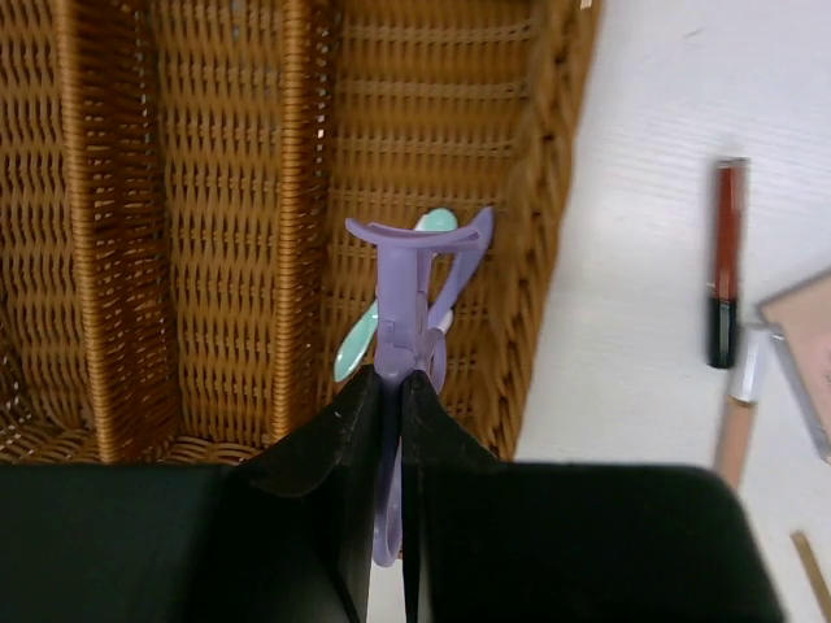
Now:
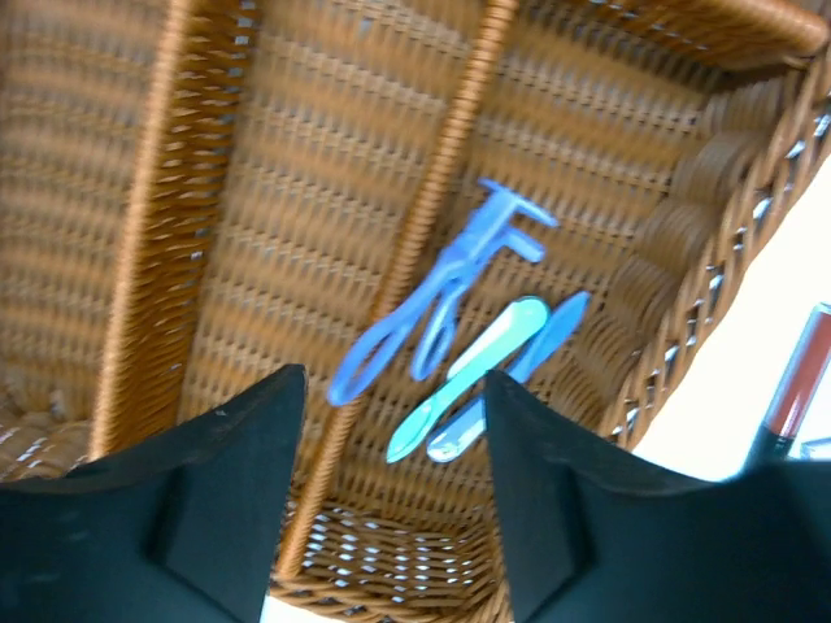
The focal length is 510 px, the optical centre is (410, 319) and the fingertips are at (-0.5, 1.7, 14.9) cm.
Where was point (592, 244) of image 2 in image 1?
[476, 162]
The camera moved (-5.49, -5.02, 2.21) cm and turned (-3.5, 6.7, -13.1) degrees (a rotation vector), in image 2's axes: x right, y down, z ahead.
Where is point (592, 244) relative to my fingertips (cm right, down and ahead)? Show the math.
Same point in image 1: (476, 162)
Lens distortion: small
With the camera's turn undone = (476, 162) rotated by (3.5, -6.7, 13.1) degrees = (455, 142)
Shift in x = 455 - 592 = -137 px
Pixels from centre = 455 - 410 = 45 px
Depth = (focal length * move right - pixels from centre * move ahead) / shift = (510 * (-5.49) - 45 * 2.21) / (-137) = (-2799.9 - 99.45) / (-137) = -2899.35 / (-137) = 21.2 cm
Right of the camera = (x - centre x) * depth / focal length = (592 - 410) * 21.2 / 510 = 7.6 cm
Down from the camera = (y - centre y) * depth / focal length = (244 - 319) * 21.2 / 510 = -3.1 cm
From the fingertips = (right, down, depth) - fingertips = (7.6, -3.1, 21.2) - (-0.5, 1.7, 14.9) = (8.1, -4.8, 6.3) cm
Between the fingers? no
